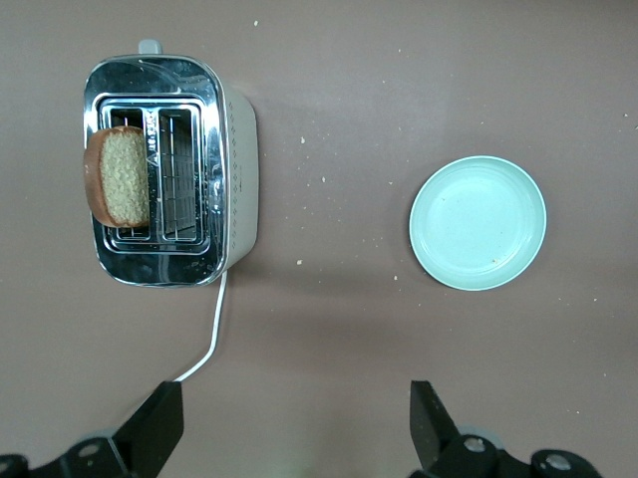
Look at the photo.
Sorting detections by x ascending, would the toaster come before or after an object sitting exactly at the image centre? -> before
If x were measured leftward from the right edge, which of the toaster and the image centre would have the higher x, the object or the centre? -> the object
